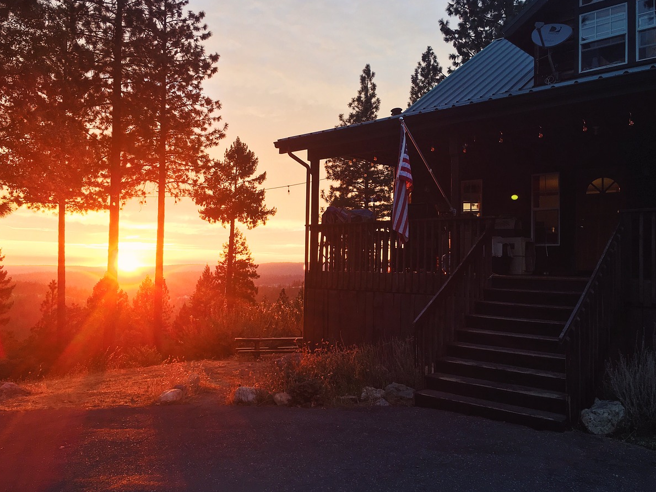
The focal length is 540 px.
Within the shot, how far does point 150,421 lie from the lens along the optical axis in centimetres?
685

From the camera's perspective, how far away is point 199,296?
41805 millimetres

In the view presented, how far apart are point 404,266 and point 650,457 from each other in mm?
5704

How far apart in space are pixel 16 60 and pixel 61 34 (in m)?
1.90

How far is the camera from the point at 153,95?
21.7m

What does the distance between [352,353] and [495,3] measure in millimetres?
28276

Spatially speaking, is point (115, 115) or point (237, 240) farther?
point (237, 240)

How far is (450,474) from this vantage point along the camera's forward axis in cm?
497

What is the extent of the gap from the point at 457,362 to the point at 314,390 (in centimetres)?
209

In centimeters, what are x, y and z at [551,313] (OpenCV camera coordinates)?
(337, 101, 812)

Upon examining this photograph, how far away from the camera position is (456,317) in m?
8.59

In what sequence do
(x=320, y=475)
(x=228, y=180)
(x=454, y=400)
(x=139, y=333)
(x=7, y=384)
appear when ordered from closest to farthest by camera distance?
(x=320, y=475) < (x=454, y=400) < (x=7, y=384) < (x=139, y=333) < (x=228, y=180)

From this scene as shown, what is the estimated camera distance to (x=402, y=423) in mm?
6532

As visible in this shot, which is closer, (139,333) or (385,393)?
(385,393)

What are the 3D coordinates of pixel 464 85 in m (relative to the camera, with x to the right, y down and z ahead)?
(3.54, -4.18, 13.94)

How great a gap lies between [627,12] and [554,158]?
321 cm

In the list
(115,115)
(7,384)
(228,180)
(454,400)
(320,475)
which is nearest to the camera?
(320,475)

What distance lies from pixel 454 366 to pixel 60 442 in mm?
5146

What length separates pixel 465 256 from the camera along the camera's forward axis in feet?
29.9

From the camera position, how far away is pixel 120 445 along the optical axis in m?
5.88

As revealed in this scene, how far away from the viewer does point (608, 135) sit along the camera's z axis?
11449 millimetres

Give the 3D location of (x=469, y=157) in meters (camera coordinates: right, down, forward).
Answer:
(3.64, -2.29, 13.86)

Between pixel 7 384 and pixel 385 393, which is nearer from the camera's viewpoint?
pixel 385 393
